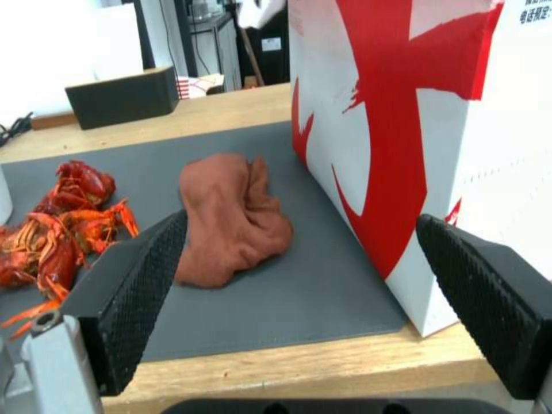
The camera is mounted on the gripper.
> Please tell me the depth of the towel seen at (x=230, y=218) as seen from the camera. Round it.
11in
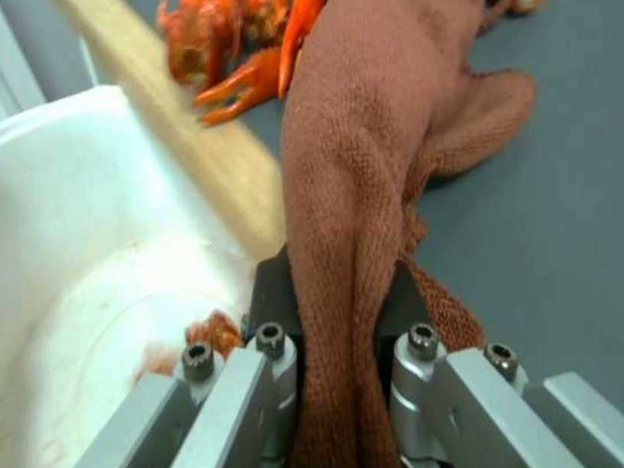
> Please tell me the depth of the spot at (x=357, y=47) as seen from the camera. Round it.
5in
